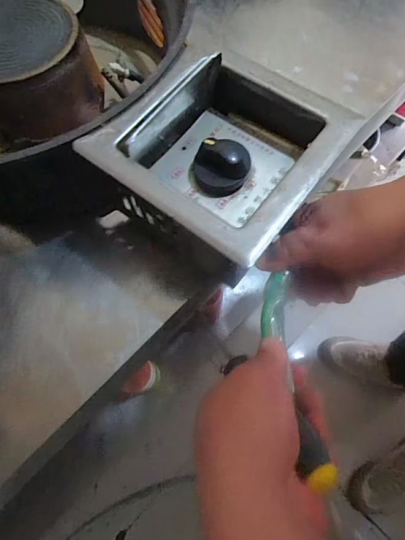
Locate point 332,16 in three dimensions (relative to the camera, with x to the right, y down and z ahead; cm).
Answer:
(16.1, -31.4, 42.7)

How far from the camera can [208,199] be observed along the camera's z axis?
0.254 metres

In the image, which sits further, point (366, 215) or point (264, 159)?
point (264, 159)

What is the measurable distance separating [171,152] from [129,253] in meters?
0.107

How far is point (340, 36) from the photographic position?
1.355 feet

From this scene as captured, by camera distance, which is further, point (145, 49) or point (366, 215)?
point (145, 49)

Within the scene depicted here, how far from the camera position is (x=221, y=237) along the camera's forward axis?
20.4cm

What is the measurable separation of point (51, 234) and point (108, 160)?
0.473 ft

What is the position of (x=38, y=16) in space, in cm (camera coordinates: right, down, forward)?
(-15.3, -23.6, 32.0)

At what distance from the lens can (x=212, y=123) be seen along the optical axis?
0.914ft

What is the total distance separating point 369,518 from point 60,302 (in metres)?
0.975

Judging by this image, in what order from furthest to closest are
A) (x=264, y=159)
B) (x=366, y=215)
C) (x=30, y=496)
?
(x=30, y=496), (x=264, y=159), (x=366, y=215)

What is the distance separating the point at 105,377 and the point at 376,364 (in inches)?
33.89

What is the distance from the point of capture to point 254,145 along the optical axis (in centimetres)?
26.9

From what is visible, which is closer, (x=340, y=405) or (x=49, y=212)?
(x=49, y=212)

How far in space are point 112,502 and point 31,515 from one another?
184 millimetres

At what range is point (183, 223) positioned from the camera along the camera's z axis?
0.684 feet

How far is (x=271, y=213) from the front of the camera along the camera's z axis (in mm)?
206

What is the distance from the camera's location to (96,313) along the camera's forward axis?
312mm

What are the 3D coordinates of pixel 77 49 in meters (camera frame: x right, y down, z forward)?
(-0.115, -0.202, 0.314)

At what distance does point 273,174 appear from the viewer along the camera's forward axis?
0.849 feet

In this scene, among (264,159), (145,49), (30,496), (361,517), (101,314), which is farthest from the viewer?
(361,517)

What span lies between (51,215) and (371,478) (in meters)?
0.978
